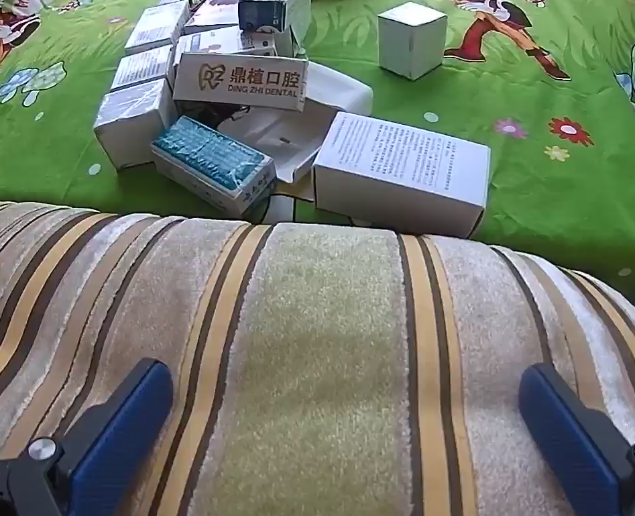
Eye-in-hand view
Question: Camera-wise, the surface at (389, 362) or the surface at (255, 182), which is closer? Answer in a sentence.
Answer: Between the surface at (255, 182) and the surface at (389, 362), the nearer to the camera turns out to be the surface at (389, 362).

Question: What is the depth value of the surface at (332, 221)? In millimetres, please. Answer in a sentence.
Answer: In camera coordinates, the surface at (332, 221) has a depth of 217 mm.

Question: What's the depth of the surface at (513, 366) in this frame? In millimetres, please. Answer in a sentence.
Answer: The range from the camera to the surface at (513, 366) is 112 mm.

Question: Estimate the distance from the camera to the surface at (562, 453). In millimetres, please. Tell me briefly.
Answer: The scene depth at the surface at (562, 453) is 77 mm.

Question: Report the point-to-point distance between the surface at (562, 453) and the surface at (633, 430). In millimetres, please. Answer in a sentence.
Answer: Measured point to point, the surface at (562, 453) and the surface at (633, 430) are 41 mm apart.

